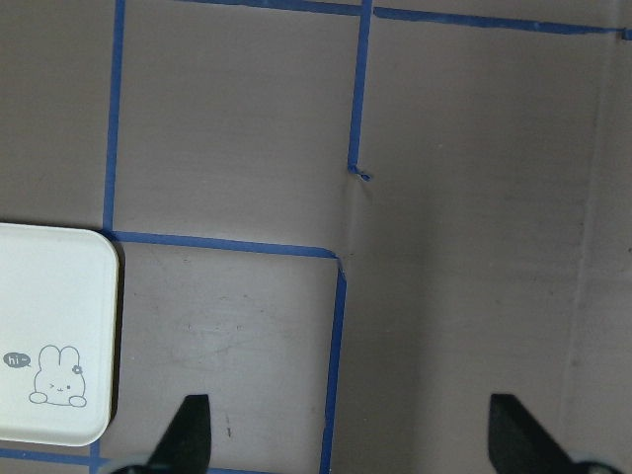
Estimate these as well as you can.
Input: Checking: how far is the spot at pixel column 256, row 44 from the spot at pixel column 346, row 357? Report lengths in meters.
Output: 0.327 meters
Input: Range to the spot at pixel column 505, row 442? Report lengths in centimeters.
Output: 13.5 centimeters
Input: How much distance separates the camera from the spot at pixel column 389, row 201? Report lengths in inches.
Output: 18.2 inches
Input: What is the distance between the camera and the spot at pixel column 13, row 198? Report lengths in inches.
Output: 18.2 inches
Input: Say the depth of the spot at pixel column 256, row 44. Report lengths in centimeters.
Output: 45.1 centimeters
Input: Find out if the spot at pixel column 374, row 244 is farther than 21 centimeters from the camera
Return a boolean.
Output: True
